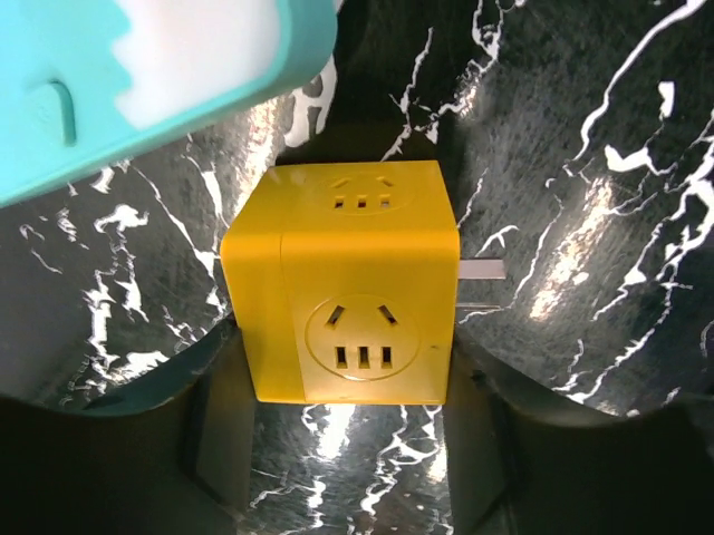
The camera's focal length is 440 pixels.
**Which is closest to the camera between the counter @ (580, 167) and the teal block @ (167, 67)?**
teal block

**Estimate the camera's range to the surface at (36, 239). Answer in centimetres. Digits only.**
18

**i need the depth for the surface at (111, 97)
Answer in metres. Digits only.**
0.10

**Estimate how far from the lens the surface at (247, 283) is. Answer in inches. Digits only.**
4

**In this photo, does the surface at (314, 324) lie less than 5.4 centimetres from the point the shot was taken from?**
no

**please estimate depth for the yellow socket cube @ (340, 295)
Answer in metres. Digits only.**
0.11

